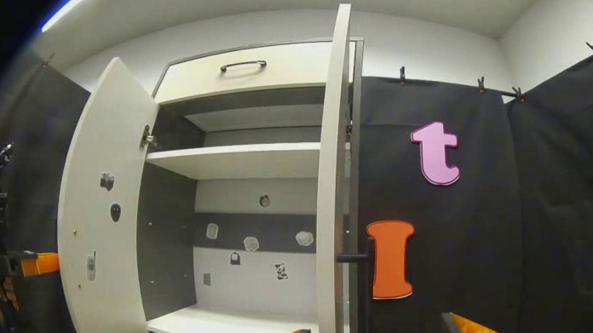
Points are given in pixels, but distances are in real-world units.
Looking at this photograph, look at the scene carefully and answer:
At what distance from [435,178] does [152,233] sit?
97.1cm

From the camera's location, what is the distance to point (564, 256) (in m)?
0.53

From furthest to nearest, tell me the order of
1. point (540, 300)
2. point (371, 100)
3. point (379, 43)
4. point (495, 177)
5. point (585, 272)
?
point (379, 43), point (371, 100), point (495, 177), point (540, 300), point (585, 272)

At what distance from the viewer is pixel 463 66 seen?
175.6 cm

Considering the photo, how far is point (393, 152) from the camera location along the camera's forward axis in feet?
3.31

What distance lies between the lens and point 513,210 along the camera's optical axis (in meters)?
0.79

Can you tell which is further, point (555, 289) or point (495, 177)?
point (495, 177)

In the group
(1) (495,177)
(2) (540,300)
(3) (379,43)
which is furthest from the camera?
(3) (379,43)

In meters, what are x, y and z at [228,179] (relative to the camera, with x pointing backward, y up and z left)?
(-0.873, -0.040, 0.222)

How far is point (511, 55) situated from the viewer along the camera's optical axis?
5.347 ft

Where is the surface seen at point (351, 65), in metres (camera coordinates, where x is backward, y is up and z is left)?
(-0.590, 0.271, -0.110)

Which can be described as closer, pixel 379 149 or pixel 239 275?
pixel 239 275

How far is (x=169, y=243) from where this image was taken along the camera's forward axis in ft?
2.30

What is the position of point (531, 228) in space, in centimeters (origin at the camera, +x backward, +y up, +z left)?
(-71.2, -23.3, -86.1)

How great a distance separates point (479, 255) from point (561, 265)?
33.1cm

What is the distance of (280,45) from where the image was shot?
2.179 ft

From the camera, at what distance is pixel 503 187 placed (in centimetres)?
83.5

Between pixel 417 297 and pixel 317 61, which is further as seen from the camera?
pixel 417 297

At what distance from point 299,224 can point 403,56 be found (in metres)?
1.79

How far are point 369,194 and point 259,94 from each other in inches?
22.86

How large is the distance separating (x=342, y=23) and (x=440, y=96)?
0.96 meters

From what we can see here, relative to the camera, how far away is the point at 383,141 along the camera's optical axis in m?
1.03

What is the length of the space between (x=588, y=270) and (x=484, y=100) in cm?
93.9
